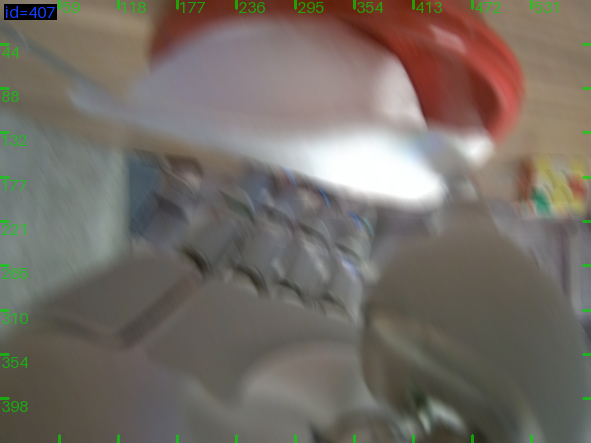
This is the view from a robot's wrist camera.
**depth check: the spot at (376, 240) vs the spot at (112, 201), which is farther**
spot at (112, 201)

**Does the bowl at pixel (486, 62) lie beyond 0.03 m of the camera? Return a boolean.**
true

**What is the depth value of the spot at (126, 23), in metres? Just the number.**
0.204

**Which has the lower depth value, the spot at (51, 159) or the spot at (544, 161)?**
spot at (544, 161)

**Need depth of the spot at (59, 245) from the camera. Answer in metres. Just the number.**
0.654

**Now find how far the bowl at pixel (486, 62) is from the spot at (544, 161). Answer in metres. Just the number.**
0.350

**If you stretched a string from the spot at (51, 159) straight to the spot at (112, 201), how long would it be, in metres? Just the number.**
0.202

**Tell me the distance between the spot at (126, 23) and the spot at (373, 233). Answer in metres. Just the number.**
0.609

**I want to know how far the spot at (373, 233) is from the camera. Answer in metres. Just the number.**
0.700

